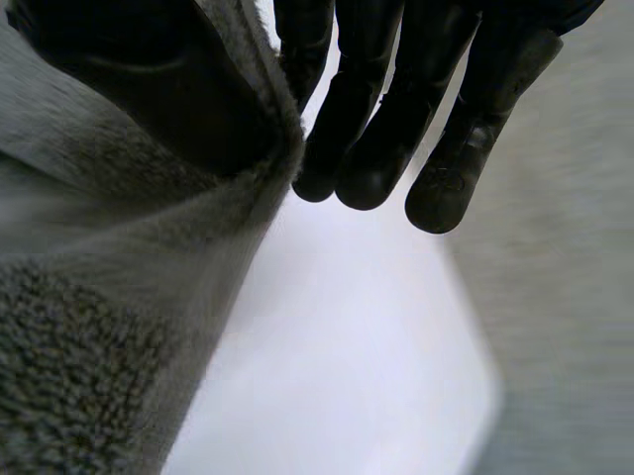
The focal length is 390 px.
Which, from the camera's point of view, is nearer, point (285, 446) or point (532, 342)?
point (285, 446)

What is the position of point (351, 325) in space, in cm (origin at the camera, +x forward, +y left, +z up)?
(52.9, -5.1, -12.3)

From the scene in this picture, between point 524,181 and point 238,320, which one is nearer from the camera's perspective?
point 238,320

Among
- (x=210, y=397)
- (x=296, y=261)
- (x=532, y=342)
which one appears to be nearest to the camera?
(x=210, y=397)

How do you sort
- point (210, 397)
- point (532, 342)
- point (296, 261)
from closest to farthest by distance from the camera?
point (210, 397), point (296, 261), point (532, 342)

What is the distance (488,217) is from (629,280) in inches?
7.56

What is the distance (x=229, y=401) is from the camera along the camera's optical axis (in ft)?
1.34

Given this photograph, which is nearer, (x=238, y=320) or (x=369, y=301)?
(x=238, y=320)

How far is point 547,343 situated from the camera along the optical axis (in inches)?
23.01

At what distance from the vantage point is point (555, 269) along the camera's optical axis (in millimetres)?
556

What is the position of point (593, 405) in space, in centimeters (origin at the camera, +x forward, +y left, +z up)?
(56.5, -41.0, -25.0)

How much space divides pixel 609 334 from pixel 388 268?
313mm

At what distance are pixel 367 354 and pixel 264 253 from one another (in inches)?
8.11

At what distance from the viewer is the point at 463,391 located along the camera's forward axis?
63.9 cm

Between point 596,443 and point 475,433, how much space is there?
0.550 feet

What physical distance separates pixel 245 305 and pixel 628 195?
496 millimetres

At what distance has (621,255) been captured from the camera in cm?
50.7

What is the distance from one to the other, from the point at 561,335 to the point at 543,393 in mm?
104

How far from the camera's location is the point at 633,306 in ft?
1.68

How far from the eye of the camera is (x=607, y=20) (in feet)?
1.54

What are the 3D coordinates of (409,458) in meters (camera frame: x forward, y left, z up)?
(0.551, -0.137, -0.320)

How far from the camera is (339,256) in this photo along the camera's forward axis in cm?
54.0

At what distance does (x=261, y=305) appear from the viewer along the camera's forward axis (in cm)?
45.3
